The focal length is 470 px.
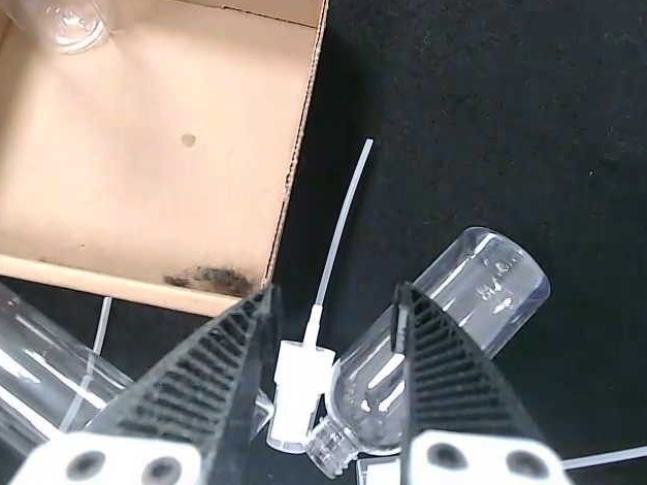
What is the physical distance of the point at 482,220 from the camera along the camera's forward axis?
216 mm

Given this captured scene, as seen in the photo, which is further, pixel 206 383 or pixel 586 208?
pixel 586 208

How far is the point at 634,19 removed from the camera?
0.23 m

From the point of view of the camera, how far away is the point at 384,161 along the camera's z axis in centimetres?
21.8

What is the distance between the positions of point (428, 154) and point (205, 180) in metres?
0.10

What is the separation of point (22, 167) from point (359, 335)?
0.551 ft

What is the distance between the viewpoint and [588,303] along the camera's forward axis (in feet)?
0.70

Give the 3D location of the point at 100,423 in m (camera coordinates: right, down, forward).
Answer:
(-0.039, 0.032, 0.083)

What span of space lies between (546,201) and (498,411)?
0.515 ft

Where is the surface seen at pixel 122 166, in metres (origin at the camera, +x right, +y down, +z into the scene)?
(-0.091, -0.034, 0.211)

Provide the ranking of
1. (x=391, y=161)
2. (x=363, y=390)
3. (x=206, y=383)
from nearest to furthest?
(x=206, y=383) → (x=363, y=390) → (x=391, y=161)

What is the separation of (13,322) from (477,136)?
0.21 meters

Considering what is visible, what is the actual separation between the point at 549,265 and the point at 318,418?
4.88 inches

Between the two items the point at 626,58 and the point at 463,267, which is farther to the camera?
the point at 626,58

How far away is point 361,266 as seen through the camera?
21.0 cm

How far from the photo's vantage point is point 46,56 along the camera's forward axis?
0.22 meters

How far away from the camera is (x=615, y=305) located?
0.21m

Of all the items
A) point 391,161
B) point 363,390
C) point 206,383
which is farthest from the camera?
point 391,161

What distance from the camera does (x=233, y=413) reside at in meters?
0.09

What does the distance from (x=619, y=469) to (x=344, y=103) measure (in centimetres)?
20.2

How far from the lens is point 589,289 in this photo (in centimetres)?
21.5

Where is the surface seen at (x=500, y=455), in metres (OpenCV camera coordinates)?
(0.029, 0.035, 0.078)
